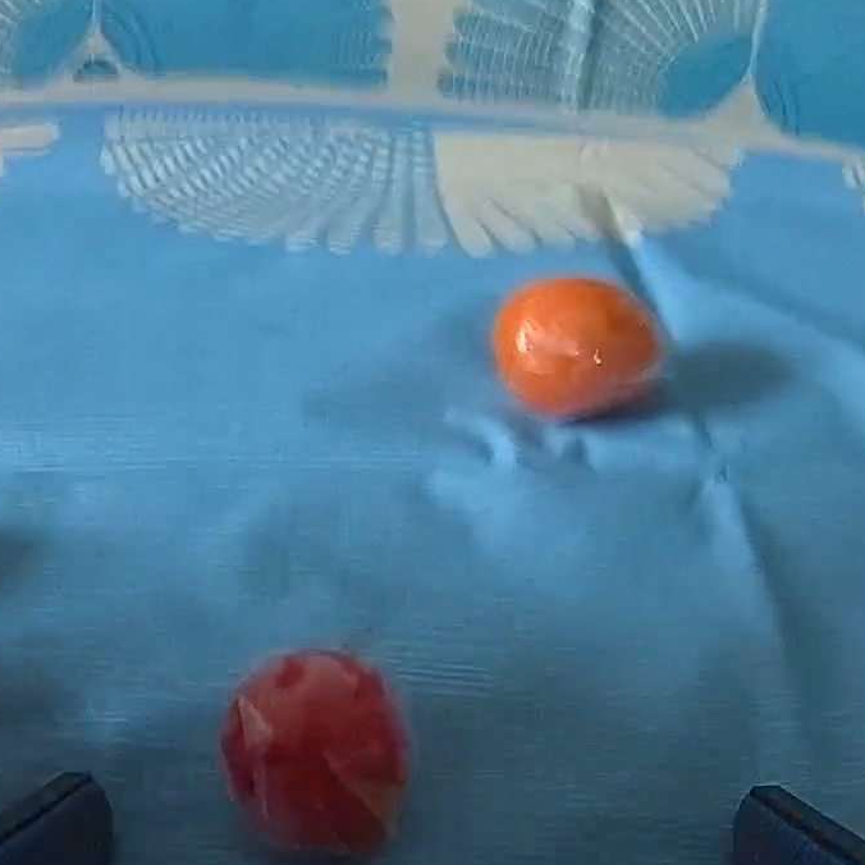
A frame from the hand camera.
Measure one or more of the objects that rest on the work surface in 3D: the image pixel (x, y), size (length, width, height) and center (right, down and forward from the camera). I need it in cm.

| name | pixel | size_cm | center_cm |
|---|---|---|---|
| red round candy | [315, 750] | [2.5, 2.4, 2.2] | [-1.6, 4.8, 12.9] |

